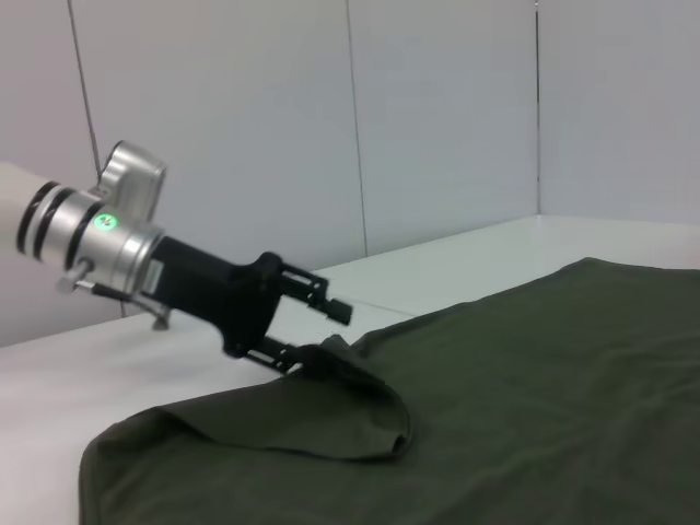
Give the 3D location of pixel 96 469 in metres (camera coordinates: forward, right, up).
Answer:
(0.418, -0.163, -0.129)

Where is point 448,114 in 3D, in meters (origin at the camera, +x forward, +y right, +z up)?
(1.144, 0.158, 0.258)

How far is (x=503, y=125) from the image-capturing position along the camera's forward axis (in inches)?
48.05

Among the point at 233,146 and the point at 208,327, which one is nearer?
the point at 208,327

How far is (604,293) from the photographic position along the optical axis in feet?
2.45

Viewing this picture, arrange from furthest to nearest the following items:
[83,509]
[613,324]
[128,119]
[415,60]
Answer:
[415,60]
[128,119]
[613,324]
[83,509]

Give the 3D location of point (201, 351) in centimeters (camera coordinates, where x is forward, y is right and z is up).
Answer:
(66.5, -15.6, -8.8)

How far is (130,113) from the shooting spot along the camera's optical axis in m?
0.84

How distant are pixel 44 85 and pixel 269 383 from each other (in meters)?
0.49

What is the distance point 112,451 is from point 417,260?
647 mm

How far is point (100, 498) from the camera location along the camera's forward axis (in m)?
0.39

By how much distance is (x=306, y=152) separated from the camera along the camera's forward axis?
99.7cm

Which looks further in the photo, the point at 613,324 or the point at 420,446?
the point at 613,324

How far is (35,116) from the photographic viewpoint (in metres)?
0.78

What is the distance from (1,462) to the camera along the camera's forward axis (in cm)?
46.2

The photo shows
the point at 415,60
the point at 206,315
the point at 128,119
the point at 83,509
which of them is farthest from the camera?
the point at 415,60

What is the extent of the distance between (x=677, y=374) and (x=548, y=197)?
81.6 cm

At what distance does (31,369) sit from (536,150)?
3.169 ft

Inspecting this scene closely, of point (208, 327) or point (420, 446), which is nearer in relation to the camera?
point (420, 446)

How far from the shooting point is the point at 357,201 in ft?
3.50

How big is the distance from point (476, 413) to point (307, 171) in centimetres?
60.8

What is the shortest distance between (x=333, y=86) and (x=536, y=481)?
29.47 inches

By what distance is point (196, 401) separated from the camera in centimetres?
49.2
